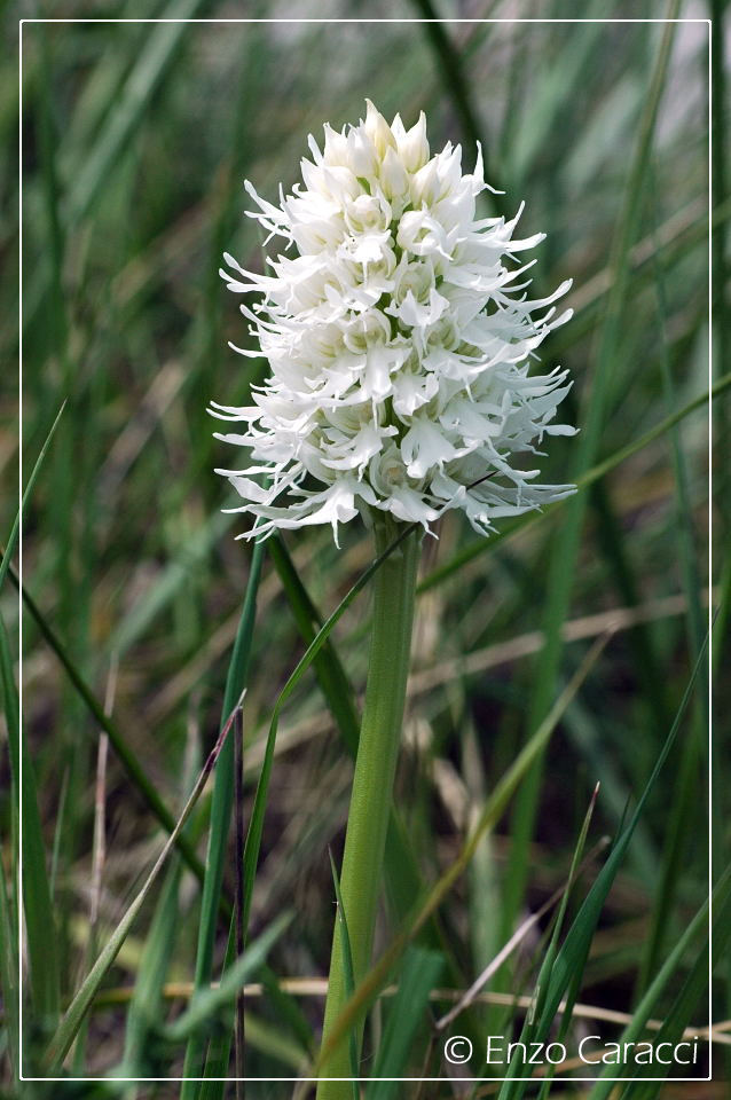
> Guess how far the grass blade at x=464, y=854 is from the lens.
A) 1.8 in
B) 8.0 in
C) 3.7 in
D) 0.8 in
B
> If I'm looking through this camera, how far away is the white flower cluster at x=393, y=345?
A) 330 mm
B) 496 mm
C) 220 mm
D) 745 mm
C
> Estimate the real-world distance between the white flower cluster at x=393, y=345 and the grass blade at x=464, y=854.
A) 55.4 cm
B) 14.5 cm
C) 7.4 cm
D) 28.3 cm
C
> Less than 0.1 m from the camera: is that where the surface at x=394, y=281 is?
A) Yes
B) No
B
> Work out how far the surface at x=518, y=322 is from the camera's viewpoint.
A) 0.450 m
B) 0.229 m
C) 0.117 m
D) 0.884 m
B
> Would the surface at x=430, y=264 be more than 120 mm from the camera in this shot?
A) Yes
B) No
A
